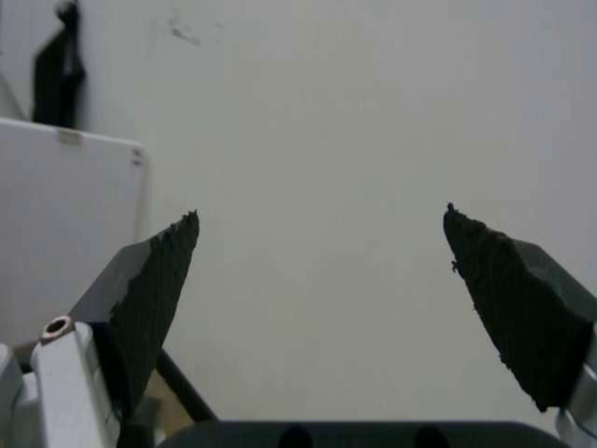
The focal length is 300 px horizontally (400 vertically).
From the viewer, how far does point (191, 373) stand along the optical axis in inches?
29.86

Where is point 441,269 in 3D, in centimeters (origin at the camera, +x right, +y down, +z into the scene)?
(21.8, 5.3, 45.7)

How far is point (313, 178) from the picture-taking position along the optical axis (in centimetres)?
56.7

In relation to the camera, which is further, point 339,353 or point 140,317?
point 339,353

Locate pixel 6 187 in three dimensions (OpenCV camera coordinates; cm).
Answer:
(-58.9, -5.4, 60.6)

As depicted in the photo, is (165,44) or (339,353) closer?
(339,353)

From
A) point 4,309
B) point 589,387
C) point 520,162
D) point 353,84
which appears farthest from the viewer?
point 4,309

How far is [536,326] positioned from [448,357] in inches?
16.53

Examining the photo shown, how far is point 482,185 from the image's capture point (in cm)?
42.7

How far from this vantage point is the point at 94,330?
7.4 centimetres

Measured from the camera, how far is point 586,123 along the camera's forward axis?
0.369m

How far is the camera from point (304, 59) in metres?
0.575

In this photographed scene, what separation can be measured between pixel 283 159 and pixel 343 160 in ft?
0.418

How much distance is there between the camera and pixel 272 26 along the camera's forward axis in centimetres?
61.4

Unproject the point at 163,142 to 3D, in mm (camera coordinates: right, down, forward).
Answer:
(-358, -160, 795)

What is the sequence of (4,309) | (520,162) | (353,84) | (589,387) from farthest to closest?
1. (4,309)
2. (353,84)
3. (520,162)
4. (589,387)

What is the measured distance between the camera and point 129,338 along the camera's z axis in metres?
0.081

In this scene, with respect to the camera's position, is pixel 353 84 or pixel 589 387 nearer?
pixel 589 387

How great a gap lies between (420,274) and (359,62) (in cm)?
28.5

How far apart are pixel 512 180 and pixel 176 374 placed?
79.1cm

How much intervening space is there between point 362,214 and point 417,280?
0.120 metres

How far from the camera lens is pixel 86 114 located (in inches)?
39.00

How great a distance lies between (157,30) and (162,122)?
19.1cm
